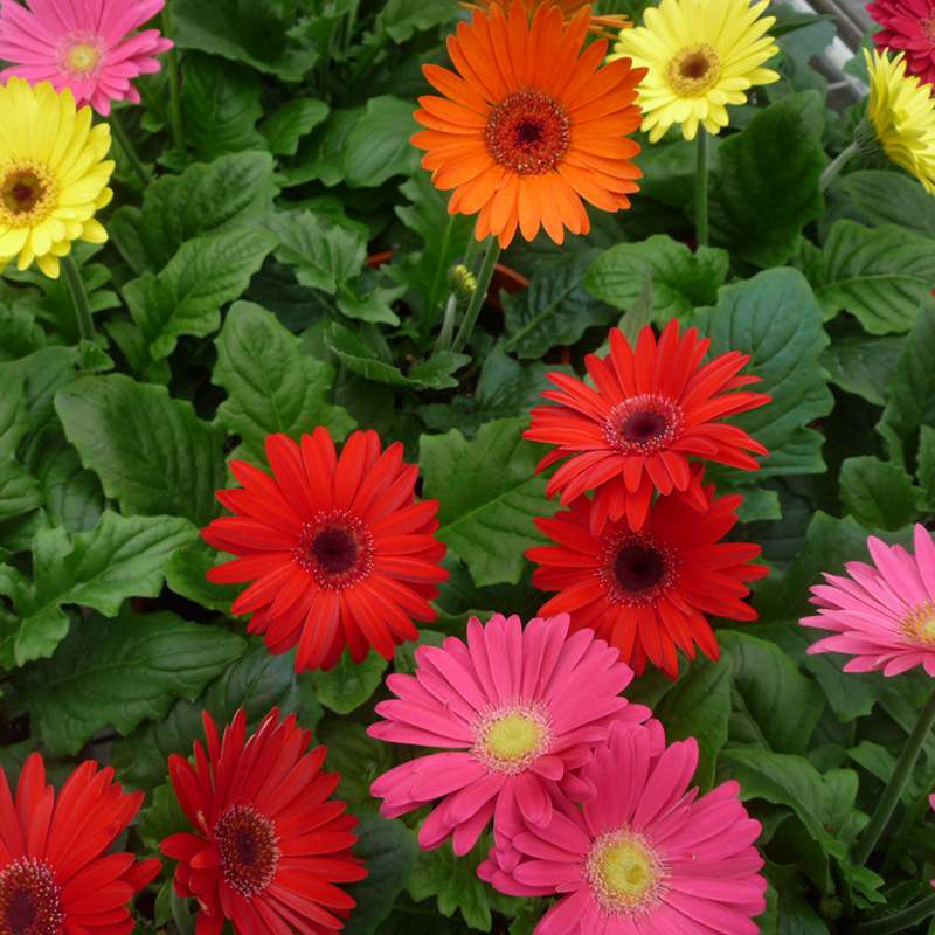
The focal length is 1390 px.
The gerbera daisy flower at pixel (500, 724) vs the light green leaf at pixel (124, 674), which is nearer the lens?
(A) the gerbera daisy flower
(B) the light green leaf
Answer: A
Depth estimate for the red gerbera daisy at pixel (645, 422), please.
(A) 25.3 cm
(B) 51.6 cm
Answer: B
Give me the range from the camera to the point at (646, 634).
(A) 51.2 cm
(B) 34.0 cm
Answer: A
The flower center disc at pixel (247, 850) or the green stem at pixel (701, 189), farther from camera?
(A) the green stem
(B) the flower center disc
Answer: A
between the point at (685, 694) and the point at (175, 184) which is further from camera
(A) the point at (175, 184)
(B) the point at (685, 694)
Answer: A
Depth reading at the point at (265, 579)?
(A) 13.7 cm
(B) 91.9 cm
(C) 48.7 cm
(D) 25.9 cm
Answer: C
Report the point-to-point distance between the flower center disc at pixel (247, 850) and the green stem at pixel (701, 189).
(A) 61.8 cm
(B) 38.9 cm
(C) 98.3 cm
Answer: B
